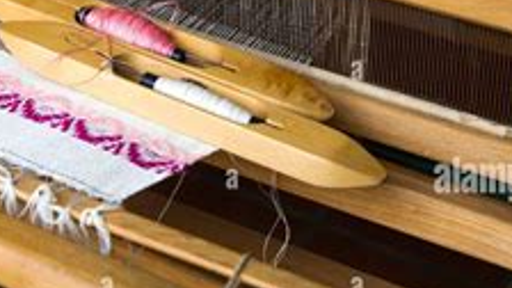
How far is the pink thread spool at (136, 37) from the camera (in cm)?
147.1
